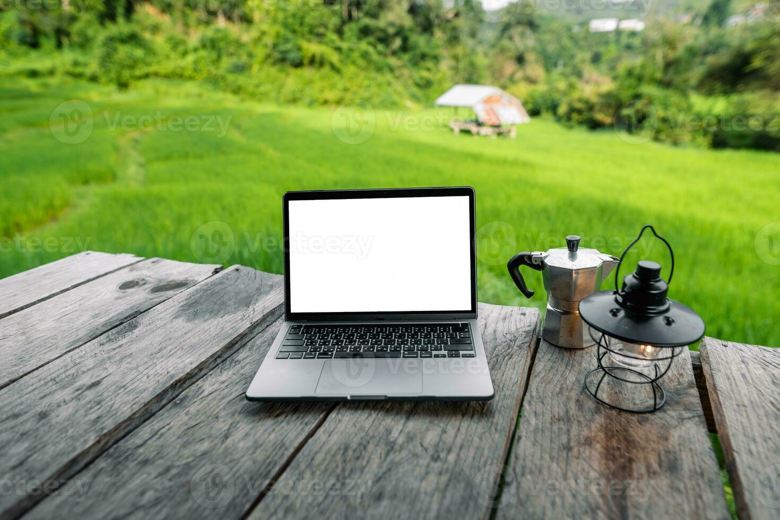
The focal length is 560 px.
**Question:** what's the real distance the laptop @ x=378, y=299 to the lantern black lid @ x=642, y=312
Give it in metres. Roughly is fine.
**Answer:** 0.38

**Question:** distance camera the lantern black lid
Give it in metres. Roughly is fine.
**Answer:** 0.64

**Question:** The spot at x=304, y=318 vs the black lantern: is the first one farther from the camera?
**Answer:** Yes.

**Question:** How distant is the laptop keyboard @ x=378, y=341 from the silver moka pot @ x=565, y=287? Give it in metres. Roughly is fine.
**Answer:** 0.28

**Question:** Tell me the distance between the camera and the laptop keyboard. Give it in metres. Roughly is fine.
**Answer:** 0.80

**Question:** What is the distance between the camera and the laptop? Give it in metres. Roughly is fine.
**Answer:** 0.87

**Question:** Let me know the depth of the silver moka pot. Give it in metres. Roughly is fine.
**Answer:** 0.79

